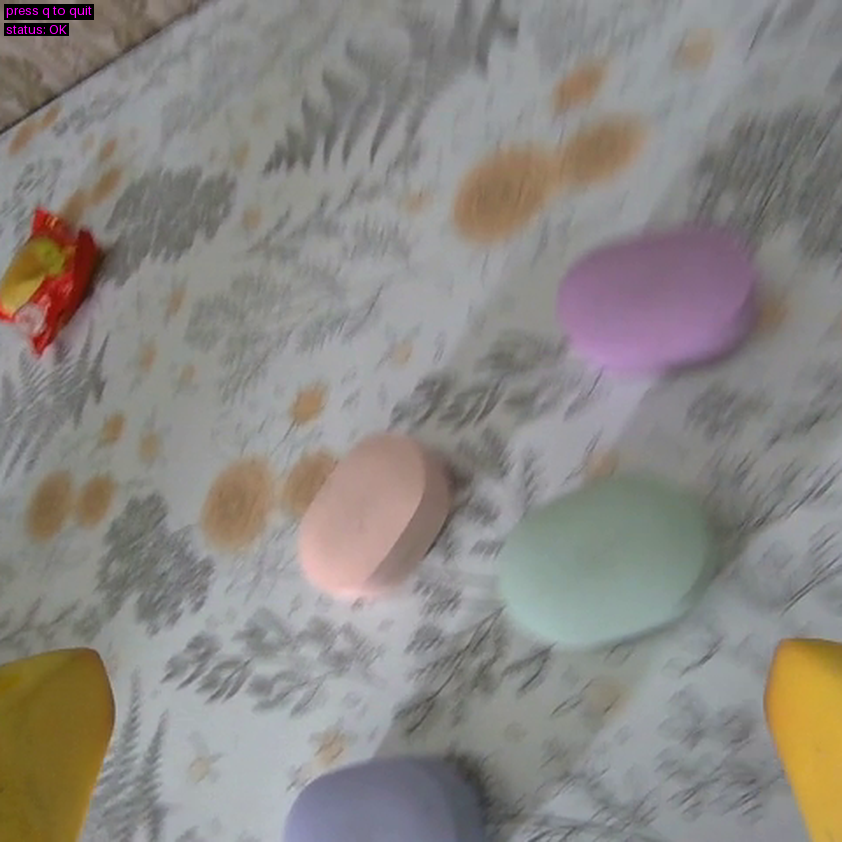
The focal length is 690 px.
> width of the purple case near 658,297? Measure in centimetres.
5.7 cm
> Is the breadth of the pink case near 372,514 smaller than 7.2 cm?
yes
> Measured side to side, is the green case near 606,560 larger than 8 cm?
no
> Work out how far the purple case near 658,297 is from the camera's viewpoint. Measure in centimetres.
20.0 cm
